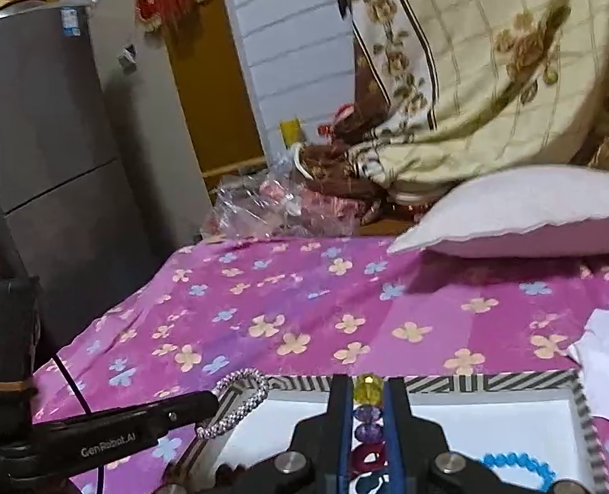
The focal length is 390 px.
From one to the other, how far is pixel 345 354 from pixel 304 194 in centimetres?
59.9

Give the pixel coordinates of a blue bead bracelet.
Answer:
(518,468)

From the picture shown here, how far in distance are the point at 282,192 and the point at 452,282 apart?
61.0 centimetres

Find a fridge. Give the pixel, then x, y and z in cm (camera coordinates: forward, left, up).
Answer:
(65,160), at (116.7, 86.6, 32.6)

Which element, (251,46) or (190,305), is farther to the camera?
(251,46)

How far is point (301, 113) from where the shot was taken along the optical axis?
1.23 meters

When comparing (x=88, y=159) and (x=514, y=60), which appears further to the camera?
(x=88, y=159)

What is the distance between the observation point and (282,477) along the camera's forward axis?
0.233 feet

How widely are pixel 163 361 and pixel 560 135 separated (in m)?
0.81

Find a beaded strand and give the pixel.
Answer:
[367, 427]

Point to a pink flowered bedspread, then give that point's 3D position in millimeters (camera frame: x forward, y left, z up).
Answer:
(442, 311), at (445, -168, -78)

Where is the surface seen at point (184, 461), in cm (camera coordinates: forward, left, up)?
(29.0, 11.3, -18.3)

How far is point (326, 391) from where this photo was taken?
0.35 meters

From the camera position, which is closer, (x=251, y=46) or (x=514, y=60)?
(x=514, y=60)

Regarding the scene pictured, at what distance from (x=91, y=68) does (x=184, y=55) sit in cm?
37.7

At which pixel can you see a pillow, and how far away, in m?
(549, 223), 0.374 m

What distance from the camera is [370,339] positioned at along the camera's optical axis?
44.1 centimetres

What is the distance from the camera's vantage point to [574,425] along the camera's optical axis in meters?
0.22

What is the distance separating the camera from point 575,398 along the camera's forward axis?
232 mm

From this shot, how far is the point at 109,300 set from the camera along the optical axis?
1.31 metres

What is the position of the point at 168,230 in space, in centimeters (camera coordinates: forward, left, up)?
(181.1, 66.7, 8.8)

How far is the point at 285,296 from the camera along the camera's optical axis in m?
0.59
